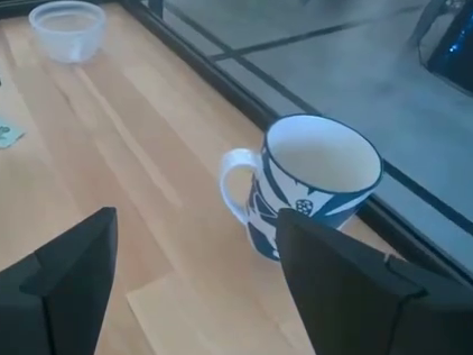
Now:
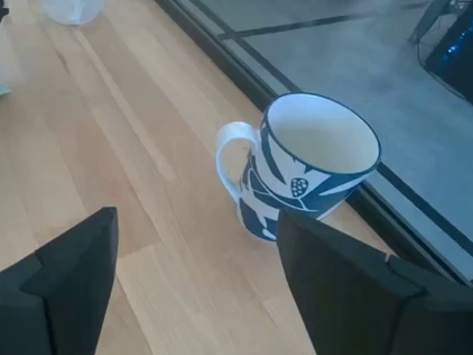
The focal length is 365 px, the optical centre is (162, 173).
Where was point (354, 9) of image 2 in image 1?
[350, 17]
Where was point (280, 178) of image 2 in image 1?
[285, 200]
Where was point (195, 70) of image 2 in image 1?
[195, 96]
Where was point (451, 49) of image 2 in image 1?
[452, 49]
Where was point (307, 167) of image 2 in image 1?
[310, 189]
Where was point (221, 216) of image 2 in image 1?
[231, 240]
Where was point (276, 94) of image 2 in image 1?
[277, 115]
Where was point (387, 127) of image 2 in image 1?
[395, 131]
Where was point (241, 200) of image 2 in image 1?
[250, 224]
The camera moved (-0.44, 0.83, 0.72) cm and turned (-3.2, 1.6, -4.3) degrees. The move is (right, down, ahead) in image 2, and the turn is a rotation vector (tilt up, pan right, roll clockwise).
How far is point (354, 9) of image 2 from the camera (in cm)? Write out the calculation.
In image 1: (350, 17)
Lens distortion: small
Without the rotation = (350, 17) rotated by (3.2, -1.6, 4.3) degrees = (354, 9)
Disparity in x = 354 - 354 = 0 px, too small to triangulate
Estimated depth ≈ 313.1 cm
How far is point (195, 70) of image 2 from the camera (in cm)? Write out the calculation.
In image 1: (195, 96)
Lens distortion: small
Without the rotation = (195, 96) rotated by (3.2, -1.6, 4.3) degrees = (192, 77)
Disparity in y = 77 - 70 = 7 px, too small to triangulate
Estimated depth ≈ 48.7 cm
